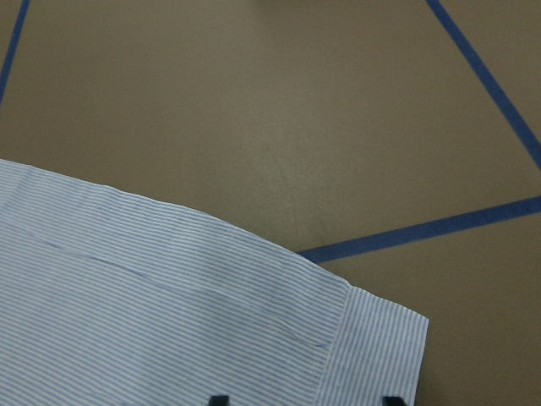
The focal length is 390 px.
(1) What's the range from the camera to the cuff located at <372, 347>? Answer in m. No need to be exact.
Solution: It's about 0.20 metres away.
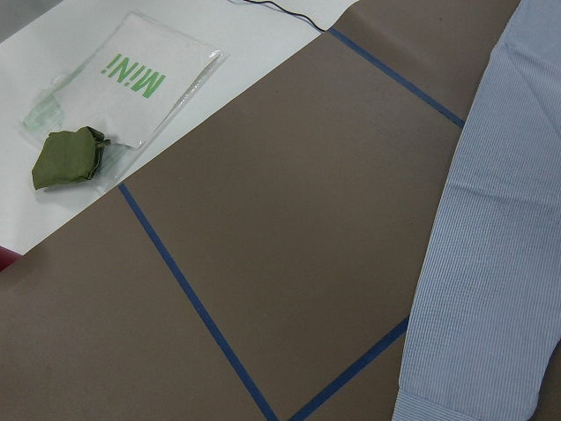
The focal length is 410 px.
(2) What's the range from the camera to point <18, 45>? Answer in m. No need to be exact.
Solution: It's about 0.98 metres away.
